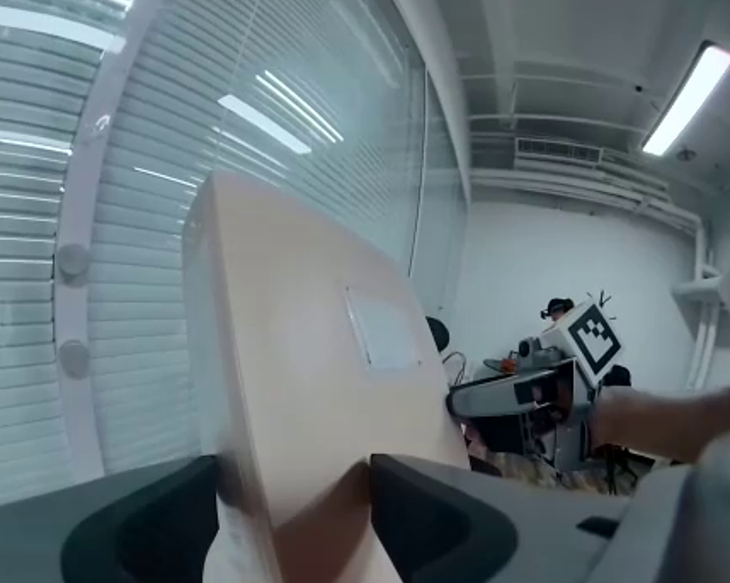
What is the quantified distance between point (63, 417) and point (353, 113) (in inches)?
32.17

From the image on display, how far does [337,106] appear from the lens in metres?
0.559

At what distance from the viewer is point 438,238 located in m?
1.659

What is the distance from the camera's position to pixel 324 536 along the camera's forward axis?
6.6 centimetres

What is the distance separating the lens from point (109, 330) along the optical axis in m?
0.191

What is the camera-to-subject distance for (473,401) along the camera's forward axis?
225mm

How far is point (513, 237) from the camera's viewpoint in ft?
10.484

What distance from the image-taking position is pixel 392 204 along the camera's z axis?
35.64 inches

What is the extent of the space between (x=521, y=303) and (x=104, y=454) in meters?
3.632

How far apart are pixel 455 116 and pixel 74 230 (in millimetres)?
2450

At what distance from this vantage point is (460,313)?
3267mm

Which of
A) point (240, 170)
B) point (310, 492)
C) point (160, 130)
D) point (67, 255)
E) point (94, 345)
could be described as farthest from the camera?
point (240, 170)

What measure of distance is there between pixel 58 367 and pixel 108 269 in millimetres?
118

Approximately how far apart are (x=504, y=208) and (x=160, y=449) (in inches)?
153.61

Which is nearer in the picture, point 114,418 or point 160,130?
point 114,418

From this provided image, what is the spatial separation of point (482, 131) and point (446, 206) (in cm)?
199.8

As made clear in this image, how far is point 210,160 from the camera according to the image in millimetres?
299

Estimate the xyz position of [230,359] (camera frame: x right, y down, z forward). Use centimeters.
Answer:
(-4.2, 2.1, 7.2)

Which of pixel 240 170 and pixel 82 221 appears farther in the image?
pixel 240 170

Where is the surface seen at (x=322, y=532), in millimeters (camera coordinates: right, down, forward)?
(-10, 84, 66)

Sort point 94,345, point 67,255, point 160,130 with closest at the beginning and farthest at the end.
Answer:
1. point 67,255
2. point 94,345
3. point 160,130

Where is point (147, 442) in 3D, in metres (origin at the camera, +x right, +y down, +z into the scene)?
(-0.280, 0.198, 0.222)

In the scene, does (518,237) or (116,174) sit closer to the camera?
(116,174)
